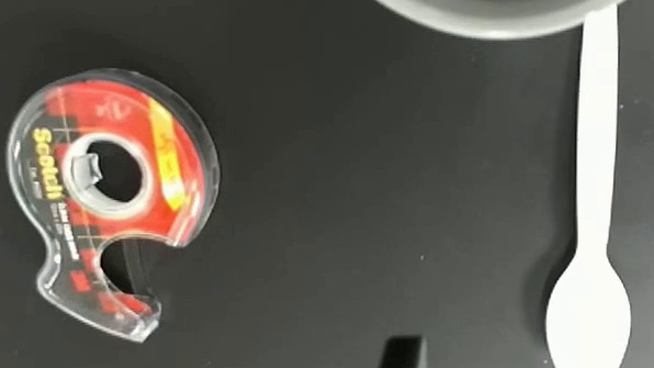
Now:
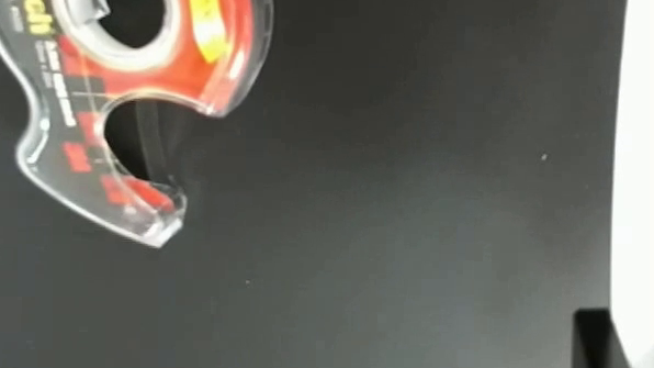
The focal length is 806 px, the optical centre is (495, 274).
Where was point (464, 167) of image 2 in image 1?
[365, 269]
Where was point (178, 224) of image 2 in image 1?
[155, 324]
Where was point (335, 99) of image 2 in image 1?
[267, 227]
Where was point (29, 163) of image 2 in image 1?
[46, 288]
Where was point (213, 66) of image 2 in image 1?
[177, 212]
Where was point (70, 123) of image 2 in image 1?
[75, 258]
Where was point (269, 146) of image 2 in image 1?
[221, 264]
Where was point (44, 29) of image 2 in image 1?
[57, 195]
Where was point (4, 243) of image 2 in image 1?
[25, 347]
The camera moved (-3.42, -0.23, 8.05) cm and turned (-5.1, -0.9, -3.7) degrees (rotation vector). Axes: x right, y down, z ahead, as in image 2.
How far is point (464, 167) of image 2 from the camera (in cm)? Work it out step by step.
Match in image 1: (365, 269)
Lens distortion: small
Without the rotation = (365, 269) rotated by (5.1, 0.9, 3.7) degrees = (380, 189)
Shift in x = 380 - 464 = -84 px
Pixels from centre = 380 - 495 = -115 px
Depth = (focal length · move right - pixels from centre · move ahead) / shift = (806 · (-3.42) - (-115) · 8.05) / (-84) = (-2756.52 - (-925.75)) / (-84) = -1830.77 / (-84) = 21.8 cm
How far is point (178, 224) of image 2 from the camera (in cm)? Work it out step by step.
Match in image 1: (155, 324)
Lens distortion: small
Without the rotation = (155, 324) rotated by (5.1, 0.9, 3.7) degrees = (170, 231)
Shift in x = 170 - 178 = -8 px, too small to triangulate
Estimated depth ≈ 22.5 cm
